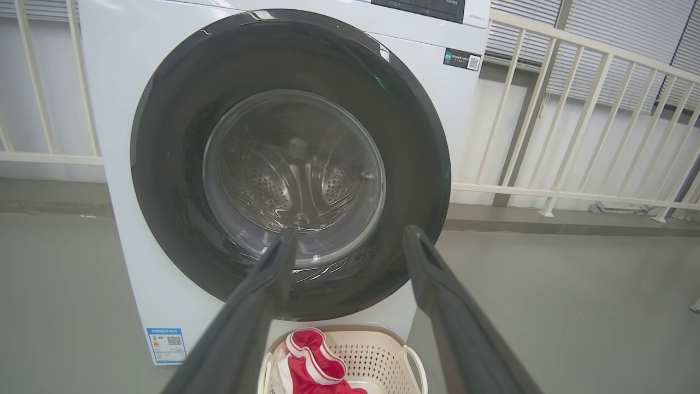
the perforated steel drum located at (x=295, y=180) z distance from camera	51.9 cm
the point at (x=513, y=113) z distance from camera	150.5 cm
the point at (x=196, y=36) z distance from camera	33.4 cm
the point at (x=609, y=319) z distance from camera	88.9 cm
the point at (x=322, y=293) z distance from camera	49.7 cm
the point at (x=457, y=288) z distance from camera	6.9 cm
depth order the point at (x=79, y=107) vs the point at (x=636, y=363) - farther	the point at (x=79, y=107)
